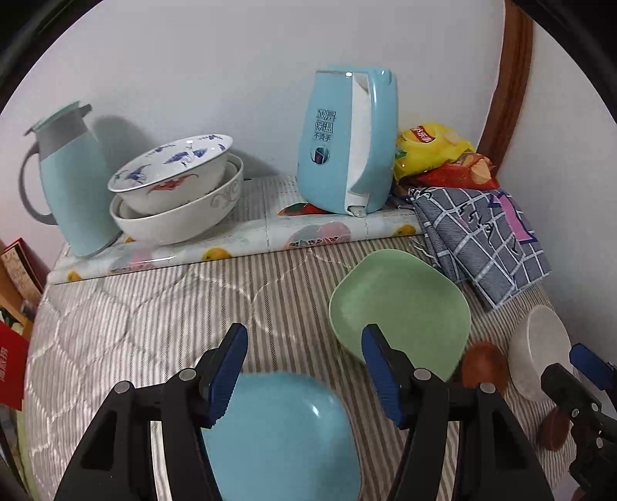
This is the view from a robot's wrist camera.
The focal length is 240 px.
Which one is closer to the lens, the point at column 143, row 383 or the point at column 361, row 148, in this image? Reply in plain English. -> The point at column 143, row 383 is the nearer one.
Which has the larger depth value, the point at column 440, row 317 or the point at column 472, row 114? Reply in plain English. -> The point at column 472, row 114, I'd say.
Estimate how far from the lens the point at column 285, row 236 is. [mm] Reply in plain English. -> Looks like 278 millimeters.
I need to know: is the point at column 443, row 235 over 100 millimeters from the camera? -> yes
